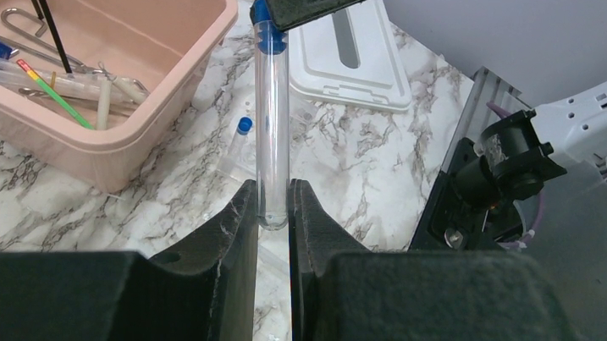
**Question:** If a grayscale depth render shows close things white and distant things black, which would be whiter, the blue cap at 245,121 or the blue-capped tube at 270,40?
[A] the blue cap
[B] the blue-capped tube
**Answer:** B

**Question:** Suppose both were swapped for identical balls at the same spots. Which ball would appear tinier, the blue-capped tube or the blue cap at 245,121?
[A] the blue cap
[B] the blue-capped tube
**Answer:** A

